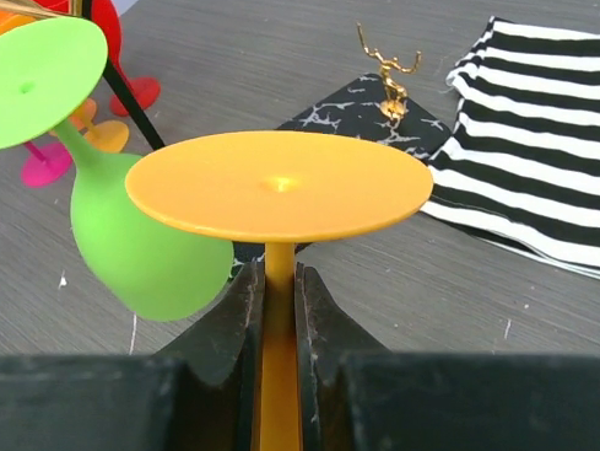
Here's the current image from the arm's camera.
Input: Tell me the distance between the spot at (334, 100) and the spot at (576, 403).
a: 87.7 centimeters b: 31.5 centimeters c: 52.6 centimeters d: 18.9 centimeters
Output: c: 52.6 centimeters
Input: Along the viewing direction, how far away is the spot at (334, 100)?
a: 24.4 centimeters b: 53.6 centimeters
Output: b: 53.6 centimeters
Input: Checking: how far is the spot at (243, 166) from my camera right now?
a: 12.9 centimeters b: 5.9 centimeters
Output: a: 12.9 centimeters
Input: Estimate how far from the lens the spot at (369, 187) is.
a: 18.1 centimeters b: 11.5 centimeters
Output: b: 11.5 centimeters
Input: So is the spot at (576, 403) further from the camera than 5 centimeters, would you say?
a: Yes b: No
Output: b: No
